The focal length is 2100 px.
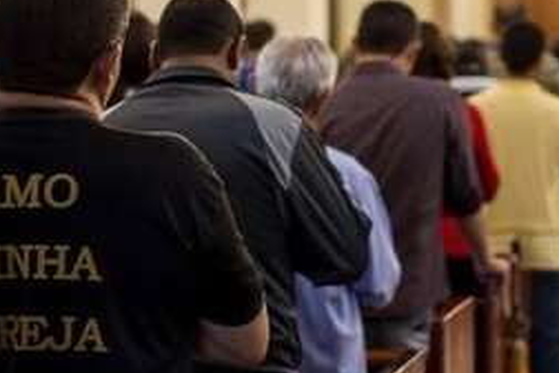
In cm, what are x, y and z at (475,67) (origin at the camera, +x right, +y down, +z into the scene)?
(113, -68, 1204)

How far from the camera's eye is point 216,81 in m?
4.65

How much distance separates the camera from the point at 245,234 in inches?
177

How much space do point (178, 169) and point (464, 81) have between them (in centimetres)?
733

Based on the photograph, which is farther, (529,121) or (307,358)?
(529,121)

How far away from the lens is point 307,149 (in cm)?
456

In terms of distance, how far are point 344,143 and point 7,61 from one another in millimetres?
3892

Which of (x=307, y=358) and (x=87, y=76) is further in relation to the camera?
(x=307, y=358)

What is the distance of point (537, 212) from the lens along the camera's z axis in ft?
28.6

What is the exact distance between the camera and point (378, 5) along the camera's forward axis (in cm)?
699

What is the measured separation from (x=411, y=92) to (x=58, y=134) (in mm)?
3879

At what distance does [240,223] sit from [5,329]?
4.63 ft

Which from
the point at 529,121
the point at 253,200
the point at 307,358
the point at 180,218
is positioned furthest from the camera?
the point at 529,121

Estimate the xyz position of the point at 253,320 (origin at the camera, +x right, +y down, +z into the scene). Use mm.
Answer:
(-40, 208, 3280)

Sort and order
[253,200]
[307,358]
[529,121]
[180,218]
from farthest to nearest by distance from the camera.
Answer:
[529,121], [307,358], [253,200], [180,218]

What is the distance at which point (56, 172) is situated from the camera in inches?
123

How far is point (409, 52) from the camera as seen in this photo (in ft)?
23.3

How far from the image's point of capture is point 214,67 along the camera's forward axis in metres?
4.67

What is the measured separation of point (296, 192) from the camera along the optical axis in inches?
178

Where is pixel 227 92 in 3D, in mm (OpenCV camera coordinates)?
(-114, -205, 4572)

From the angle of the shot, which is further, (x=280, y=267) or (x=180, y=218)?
(x=280, y=267)

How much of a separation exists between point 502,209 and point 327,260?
4.24 m

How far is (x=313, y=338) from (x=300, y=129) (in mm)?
1116
